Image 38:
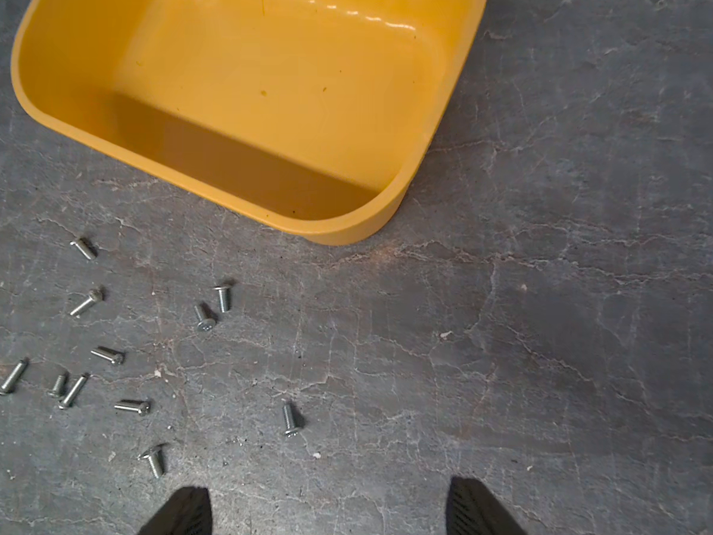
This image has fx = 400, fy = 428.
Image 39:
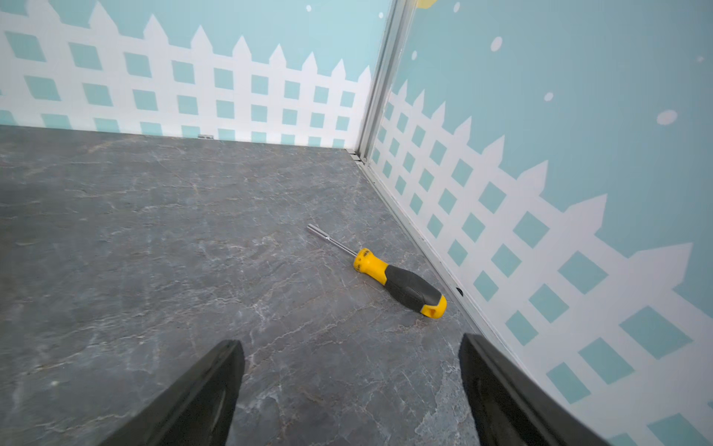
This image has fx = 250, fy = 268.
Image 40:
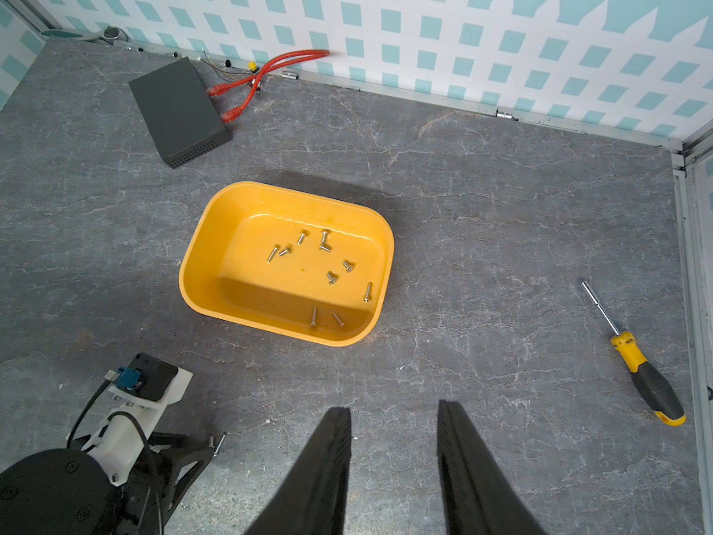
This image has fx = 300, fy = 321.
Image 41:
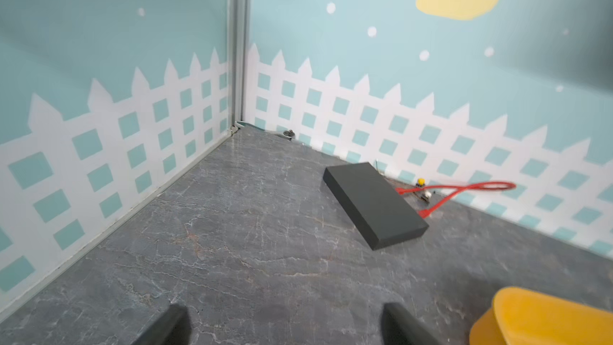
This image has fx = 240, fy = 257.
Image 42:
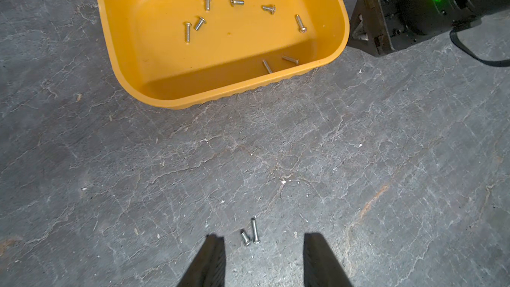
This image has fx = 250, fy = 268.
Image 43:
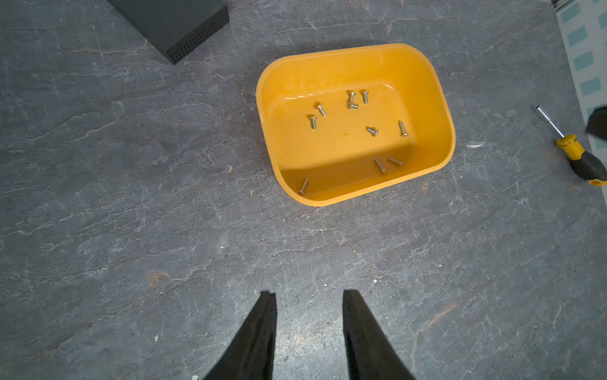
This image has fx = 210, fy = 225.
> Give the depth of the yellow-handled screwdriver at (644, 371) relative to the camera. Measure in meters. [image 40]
0.373
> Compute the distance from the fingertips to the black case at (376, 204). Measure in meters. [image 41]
0.323
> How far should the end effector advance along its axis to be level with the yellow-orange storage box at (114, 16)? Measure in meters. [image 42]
0.200
